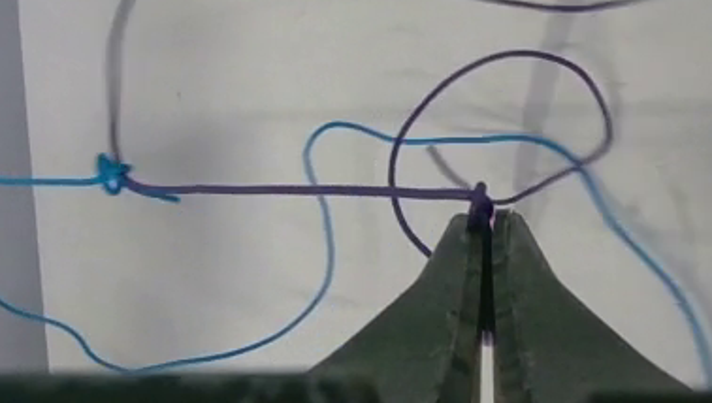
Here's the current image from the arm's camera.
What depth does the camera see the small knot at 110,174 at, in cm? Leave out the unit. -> 55.7
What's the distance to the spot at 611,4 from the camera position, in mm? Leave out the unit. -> 224
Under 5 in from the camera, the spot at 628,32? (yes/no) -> No.
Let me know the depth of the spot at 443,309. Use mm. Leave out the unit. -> 97
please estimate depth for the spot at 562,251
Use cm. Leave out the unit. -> 25.3
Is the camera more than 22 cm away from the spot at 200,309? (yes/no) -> Yes.
